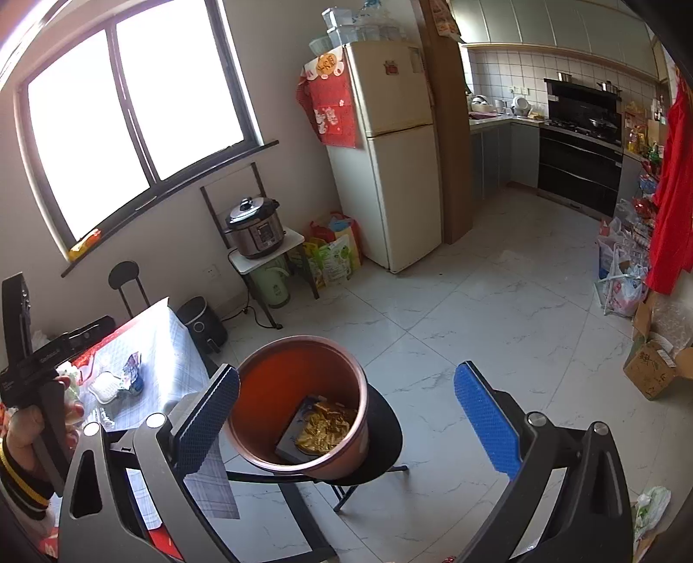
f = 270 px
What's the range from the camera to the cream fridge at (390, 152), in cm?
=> Around 120.3 cm.
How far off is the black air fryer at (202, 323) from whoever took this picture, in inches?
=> About 54.2 in from the camera.
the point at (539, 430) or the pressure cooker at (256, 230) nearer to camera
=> The point at (539, 430) is in front.
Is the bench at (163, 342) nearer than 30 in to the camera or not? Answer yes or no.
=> Yes
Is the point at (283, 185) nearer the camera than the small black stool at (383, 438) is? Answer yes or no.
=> No
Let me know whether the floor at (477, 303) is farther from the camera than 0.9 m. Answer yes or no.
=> Yes
